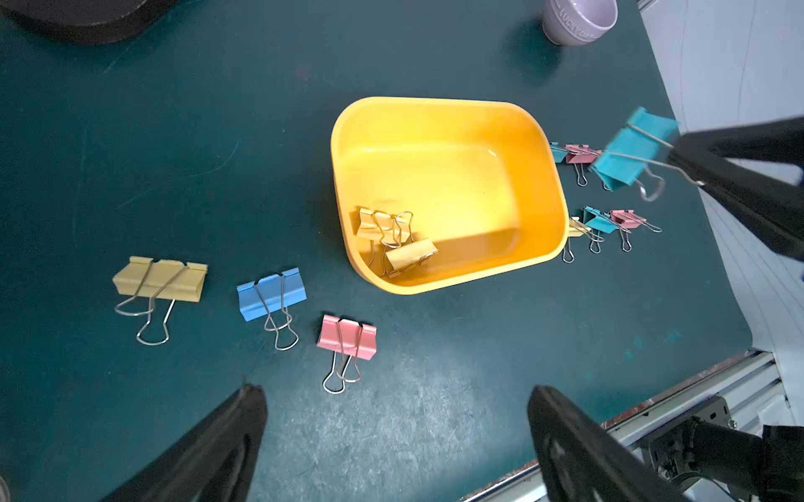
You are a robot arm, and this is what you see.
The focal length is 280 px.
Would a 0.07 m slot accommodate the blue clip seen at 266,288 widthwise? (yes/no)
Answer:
Yes.
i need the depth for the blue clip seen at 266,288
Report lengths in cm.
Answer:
Along the camera's viewing axis, the blue clip seen at 266,288 is 23.7 cm out.
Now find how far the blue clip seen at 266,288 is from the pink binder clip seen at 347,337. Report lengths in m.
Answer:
The actual distance between the pink binder clip seen at 347,337 and the blue clip seen at 266,288 is close to 0.080 m.
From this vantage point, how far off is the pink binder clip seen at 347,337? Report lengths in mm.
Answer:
The pink binder clip seen at 347,337 appears at a camera distance of 250 mm.
